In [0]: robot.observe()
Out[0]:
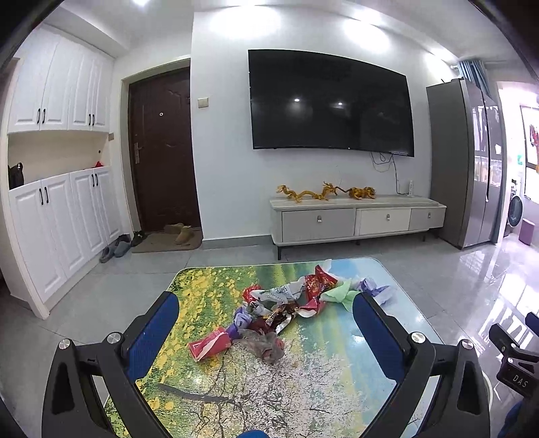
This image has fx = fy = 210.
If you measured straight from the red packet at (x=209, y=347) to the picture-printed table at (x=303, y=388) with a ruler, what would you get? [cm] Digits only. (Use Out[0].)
16

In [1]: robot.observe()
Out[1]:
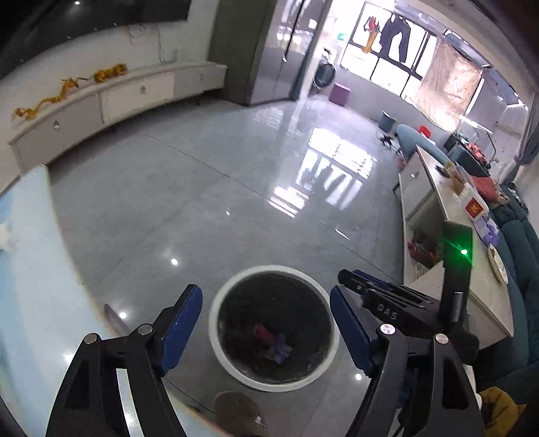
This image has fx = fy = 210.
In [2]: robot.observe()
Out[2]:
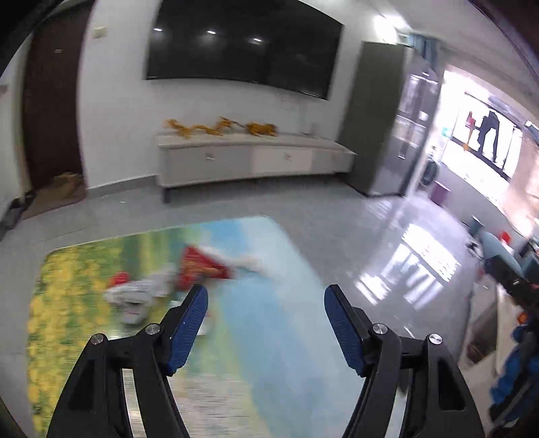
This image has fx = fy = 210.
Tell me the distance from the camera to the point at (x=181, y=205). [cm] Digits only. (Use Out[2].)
126

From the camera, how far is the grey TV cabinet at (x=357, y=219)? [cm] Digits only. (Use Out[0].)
149

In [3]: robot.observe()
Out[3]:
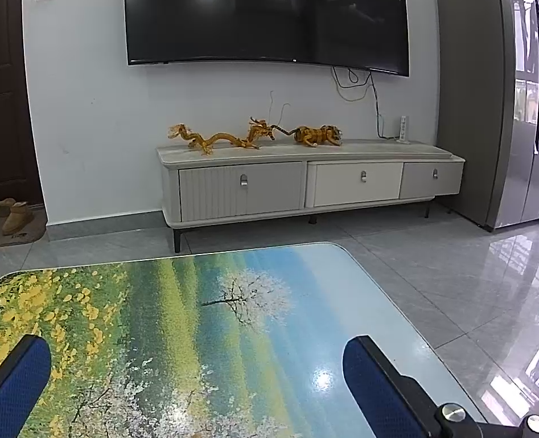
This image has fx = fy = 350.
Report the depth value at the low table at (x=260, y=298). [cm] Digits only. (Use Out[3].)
45

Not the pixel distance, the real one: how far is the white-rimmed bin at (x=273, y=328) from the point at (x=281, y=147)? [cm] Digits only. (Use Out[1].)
112

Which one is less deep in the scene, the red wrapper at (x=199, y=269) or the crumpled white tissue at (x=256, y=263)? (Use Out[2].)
red wrapper

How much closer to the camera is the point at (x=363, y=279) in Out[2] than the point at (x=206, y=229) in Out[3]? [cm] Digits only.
64

